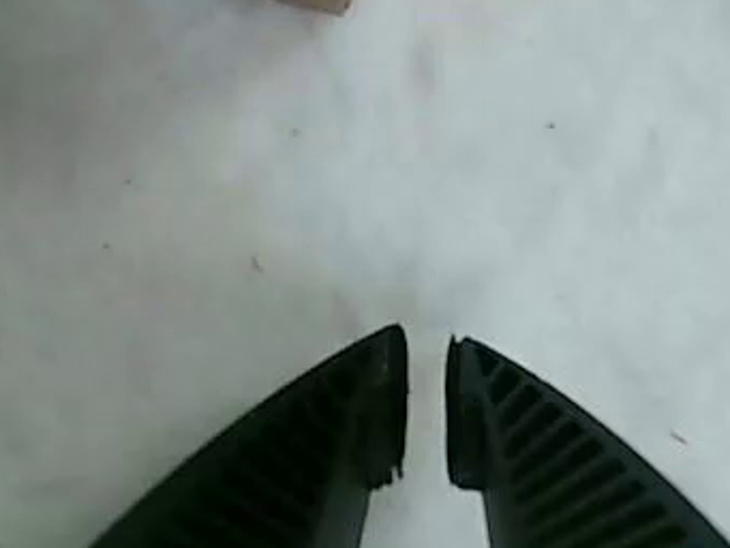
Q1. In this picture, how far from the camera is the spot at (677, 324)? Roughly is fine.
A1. about 16 centimetres

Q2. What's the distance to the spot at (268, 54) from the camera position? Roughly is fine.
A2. about 16 centimetres

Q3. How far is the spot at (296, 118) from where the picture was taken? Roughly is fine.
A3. about 16 centimetres

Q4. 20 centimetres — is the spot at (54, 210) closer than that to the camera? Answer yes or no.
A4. yes

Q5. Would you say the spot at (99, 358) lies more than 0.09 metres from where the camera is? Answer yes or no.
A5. yes

